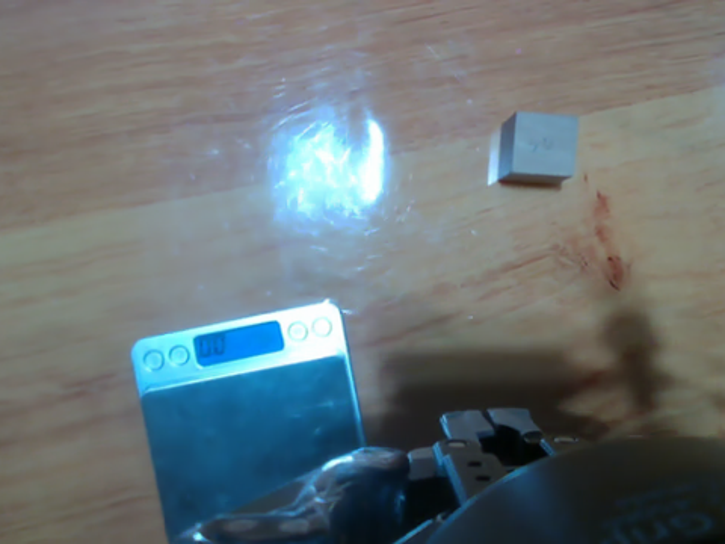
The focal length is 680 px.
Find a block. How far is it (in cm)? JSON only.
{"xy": [536, 136], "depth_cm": 32.4}
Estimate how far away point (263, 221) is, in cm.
35.1
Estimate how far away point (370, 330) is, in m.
0.353
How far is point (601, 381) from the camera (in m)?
0.357
